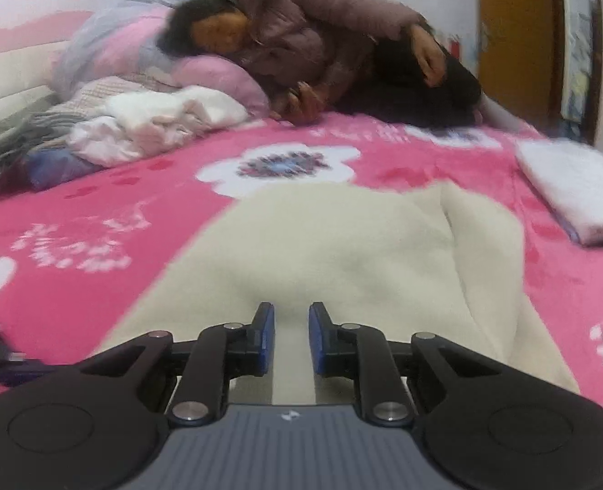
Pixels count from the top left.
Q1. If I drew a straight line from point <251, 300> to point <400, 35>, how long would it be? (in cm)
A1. about 73.6 centimetres

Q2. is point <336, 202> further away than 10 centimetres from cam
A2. yep

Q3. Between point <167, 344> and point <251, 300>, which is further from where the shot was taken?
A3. point <251, 300>

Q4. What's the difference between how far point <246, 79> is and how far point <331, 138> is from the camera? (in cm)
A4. about 15.8 centimetres

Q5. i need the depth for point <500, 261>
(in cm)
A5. about 17.2 centimetres

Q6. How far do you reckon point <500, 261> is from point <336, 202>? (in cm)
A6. about 10.4 centimetres

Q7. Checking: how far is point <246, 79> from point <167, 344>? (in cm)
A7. about 85.8 centimetres

